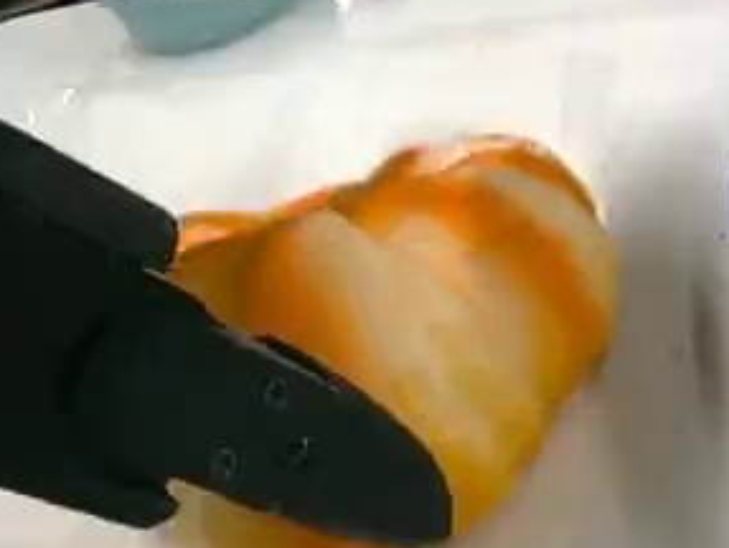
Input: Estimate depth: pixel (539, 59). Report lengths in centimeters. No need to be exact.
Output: 27 centimeters
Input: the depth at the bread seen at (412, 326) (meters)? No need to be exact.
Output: 0.15 meters
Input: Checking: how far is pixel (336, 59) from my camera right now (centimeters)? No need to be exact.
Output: 31 centimeters
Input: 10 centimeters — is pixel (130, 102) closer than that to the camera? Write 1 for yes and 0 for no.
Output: 0
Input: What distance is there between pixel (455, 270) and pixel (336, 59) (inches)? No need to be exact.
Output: 7 inches
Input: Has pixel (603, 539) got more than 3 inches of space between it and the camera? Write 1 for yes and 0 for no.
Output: 1
